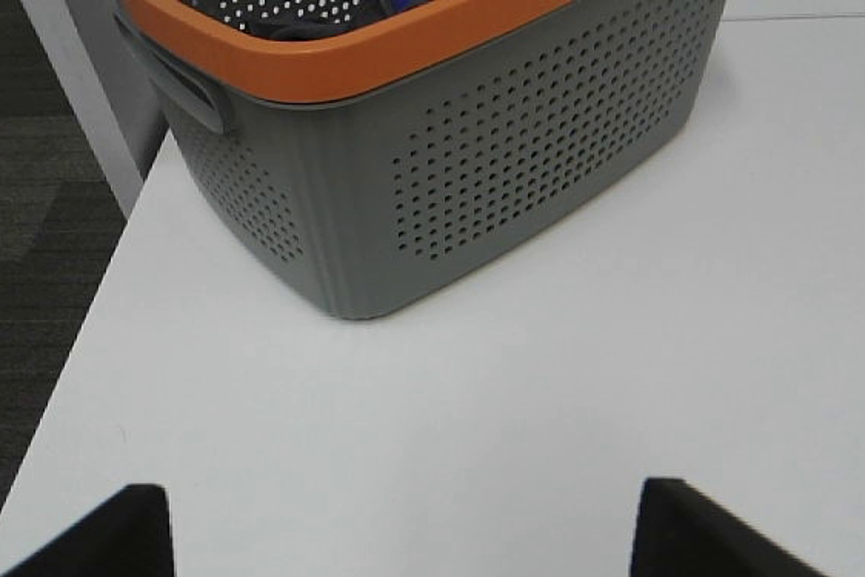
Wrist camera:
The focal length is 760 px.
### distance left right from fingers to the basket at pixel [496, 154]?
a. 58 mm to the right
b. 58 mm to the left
a

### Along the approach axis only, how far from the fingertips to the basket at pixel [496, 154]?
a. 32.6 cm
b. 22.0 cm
a

